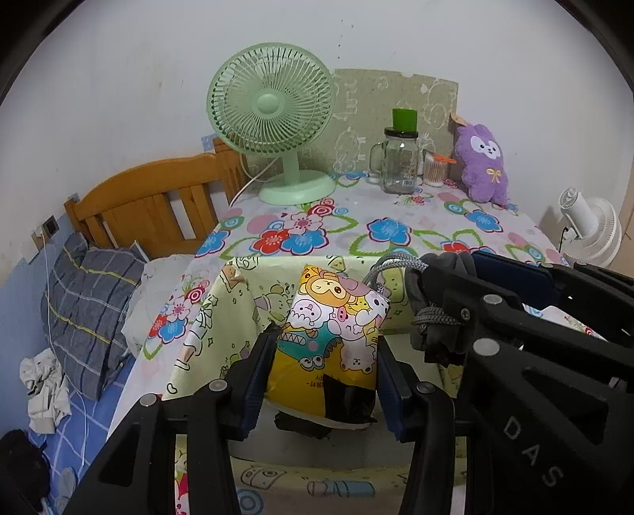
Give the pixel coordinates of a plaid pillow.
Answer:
[87,309]

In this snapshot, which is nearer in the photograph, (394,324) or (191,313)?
(394,324)

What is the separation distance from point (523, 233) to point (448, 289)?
46.4 cm

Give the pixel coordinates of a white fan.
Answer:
[591,230]

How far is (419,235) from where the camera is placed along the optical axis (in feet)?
1.205

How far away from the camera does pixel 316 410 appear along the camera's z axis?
3.35 inches

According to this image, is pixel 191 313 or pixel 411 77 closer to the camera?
pixel 191 313

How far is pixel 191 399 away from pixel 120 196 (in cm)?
91.6

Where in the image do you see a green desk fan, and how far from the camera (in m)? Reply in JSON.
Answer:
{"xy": [274, 119], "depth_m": 0.323}

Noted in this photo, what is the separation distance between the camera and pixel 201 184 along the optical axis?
1.976ft

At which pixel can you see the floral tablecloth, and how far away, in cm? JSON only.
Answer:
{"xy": [357, 234], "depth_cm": 37.8}

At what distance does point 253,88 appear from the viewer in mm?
283

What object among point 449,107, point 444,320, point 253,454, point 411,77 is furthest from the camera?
point 449,107

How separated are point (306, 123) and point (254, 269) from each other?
0.965 feet

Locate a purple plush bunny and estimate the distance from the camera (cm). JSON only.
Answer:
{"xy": [482, 163], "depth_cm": 42.4}

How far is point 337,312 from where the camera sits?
0.366 feet

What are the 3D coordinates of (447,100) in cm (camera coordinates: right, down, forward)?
(32.2, -44.2, 42.9)

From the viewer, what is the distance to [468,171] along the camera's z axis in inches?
17.79

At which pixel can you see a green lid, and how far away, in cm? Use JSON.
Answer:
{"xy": [405, 120], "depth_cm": 38.4}

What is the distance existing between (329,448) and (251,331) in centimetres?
12.1

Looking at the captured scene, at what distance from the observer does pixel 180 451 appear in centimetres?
9.7

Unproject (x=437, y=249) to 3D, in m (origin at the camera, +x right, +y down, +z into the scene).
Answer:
(0.177, -0.041, 0.335)

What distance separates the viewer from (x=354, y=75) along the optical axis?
1.386ft
